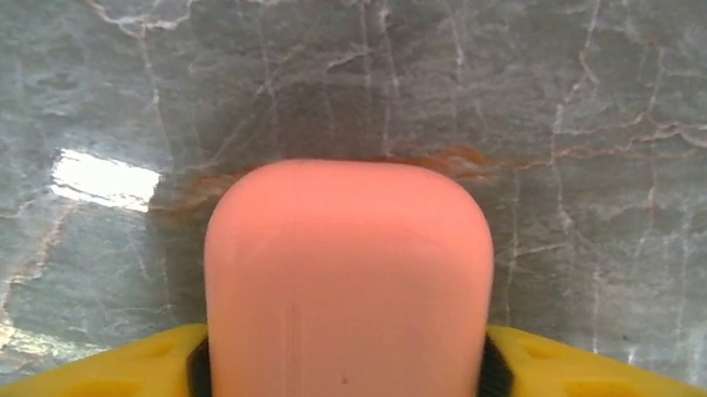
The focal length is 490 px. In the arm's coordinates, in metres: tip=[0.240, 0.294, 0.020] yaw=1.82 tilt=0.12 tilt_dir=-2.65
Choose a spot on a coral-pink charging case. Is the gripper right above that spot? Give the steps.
Coral-pink charging case: at (349, 310)
Spot straight below the gripper: (350, 349)
Gap right in the image ≈ 0.000 m
Gap up in the image ≈ 0.019 m
Image right, in the arm's axes = (cos(yaw), sin(yaw)) = (cos(1.82), sin(1.82)) = (-0.247, 0.969)
Image up, in the arm's axes = (-sin(yaw), cos(yaw)) = (-0.969, -0.247)
Move = gap right · image right + gap up · image up = 0.000 · (-0.247, 0.969) + 0.019 · (-0.969, -0.247) = (-0.018, -0.005) m
Target = tip + move = (0.240, 0.294) + (-0.018, -0.005) = (0.222, 0.289) m
Length of the move = √((-0.018)² + (-0.005)²) = 0.019 m
Lined up (within 0.02 m)? 0.019 < 0.02, so yes
